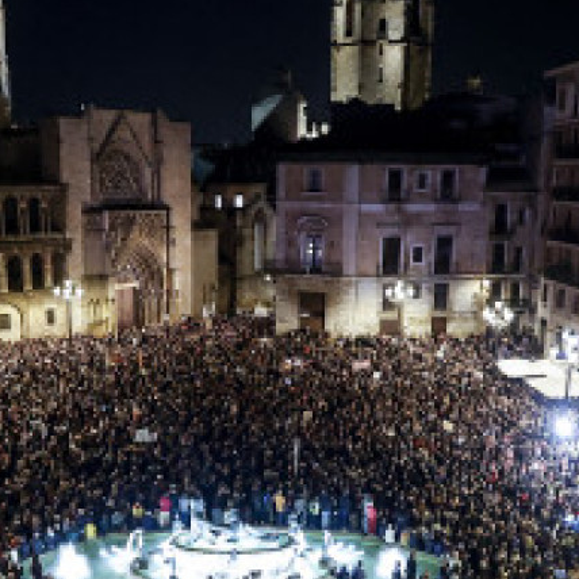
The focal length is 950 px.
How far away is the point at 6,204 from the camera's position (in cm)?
4606

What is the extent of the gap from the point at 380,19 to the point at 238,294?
2684 cm

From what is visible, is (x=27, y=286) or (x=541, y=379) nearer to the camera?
(x=541, y=379)

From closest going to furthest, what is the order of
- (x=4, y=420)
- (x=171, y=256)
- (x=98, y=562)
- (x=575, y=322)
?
(x=98, y=562) → (x=4, y=420) → (x=575, y=322) → (x=171, y=256)

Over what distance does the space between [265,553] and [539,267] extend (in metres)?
30.7

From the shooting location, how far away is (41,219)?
47.6 metres

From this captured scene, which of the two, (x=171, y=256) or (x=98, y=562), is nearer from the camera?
(x=98, y=562)

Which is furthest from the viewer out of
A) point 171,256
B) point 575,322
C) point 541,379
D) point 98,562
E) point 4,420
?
point 171,256

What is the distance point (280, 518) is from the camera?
71.3 feet

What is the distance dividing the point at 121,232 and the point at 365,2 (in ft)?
108

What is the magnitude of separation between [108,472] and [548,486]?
10.1 meters

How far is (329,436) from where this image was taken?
24.7 metres

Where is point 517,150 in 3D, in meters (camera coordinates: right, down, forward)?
(11.20, -6.73, 50.88)

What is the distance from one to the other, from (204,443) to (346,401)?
5.47 m

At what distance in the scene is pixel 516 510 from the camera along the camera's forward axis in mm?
20338

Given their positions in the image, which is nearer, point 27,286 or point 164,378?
point 164,378

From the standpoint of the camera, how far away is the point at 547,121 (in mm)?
47674

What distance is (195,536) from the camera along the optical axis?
20.2 m

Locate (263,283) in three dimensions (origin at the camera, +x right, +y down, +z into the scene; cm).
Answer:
(-172, -31, 6013)

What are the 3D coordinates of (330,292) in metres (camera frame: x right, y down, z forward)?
(1.89, 0.23, 46.59)

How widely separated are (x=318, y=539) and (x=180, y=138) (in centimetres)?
3528

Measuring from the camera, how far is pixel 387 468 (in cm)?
2267

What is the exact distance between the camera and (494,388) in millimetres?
30958
